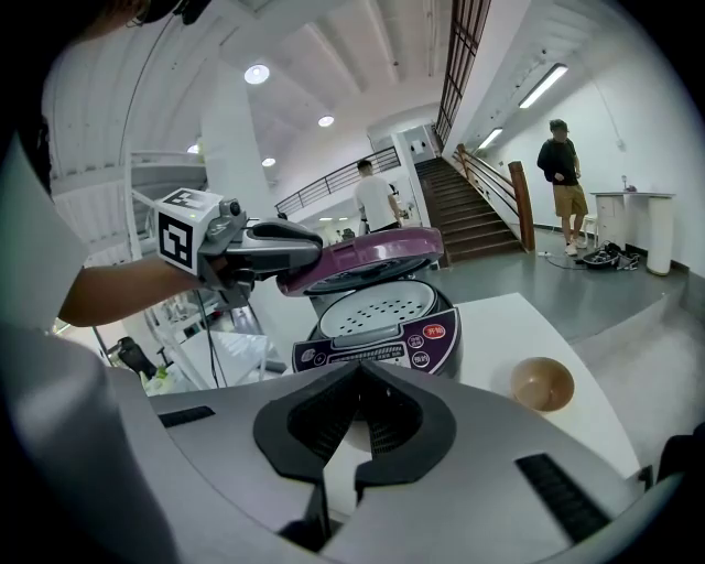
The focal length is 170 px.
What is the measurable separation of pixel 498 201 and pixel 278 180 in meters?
8.046

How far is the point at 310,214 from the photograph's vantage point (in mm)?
6743

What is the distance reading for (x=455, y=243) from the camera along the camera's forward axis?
247.8 cm

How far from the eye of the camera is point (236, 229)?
0.544 feet

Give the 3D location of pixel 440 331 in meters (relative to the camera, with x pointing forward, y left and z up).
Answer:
(0.161, -0.082, -0.053)

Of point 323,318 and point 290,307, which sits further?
point 290,307

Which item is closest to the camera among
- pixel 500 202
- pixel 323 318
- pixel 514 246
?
pixel 323 318

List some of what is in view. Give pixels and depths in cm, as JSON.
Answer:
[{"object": "perforated inner plate", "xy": [375, 312], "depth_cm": 38.2}, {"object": "staircase", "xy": [468, 215], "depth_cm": 267.5}, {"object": "lid", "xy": [364, 257], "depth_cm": 18.7}]

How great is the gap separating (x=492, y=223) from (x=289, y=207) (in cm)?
750.6

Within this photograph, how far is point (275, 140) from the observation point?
5157 millimetres

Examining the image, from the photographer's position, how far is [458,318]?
171mm

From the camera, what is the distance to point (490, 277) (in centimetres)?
163.1

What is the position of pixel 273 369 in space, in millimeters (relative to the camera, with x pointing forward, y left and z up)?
(1331, 814, -831)

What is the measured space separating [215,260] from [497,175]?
3.483 meters

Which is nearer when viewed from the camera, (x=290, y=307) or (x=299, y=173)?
(x=290, y=307)

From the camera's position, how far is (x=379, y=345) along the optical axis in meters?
0.166

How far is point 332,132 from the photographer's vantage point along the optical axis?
210.33 inches

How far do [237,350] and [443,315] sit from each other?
1.444 meters
